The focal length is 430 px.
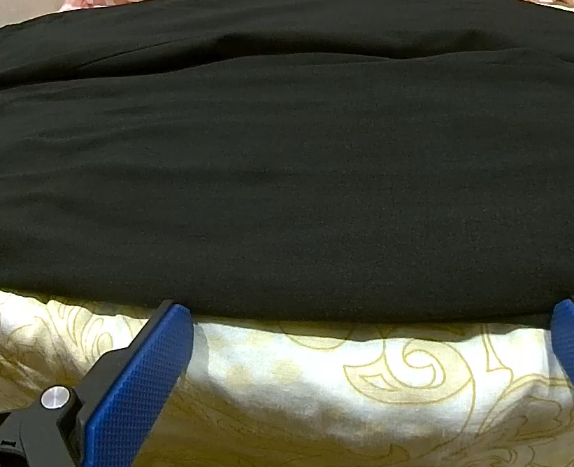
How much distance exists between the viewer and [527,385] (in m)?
0.093

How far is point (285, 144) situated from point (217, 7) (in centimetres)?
21.3

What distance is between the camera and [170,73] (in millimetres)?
262

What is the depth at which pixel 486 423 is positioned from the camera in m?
0.095

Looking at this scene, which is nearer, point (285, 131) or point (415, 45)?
point (285, 131)

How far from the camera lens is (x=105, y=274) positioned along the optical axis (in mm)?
135

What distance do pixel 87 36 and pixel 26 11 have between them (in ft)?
1.973

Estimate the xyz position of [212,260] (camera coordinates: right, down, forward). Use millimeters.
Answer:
(-23, 8, 133)

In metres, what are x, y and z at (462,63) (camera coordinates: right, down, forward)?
(0.093, -0.091, 0.206)

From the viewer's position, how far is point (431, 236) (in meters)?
0.125

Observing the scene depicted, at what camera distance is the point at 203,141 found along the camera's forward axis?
0.189m

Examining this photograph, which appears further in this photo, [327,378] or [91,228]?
[91,228]

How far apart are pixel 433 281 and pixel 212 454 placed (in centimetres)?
9.1

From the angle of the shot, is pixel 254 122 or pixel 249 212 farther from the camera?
pixel 254 122

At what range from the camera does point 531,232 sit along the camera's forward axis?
11.7cm

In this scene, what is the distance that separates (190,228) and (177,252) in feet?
0.039

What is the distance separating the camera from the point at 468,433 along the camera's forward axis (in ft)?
0.319
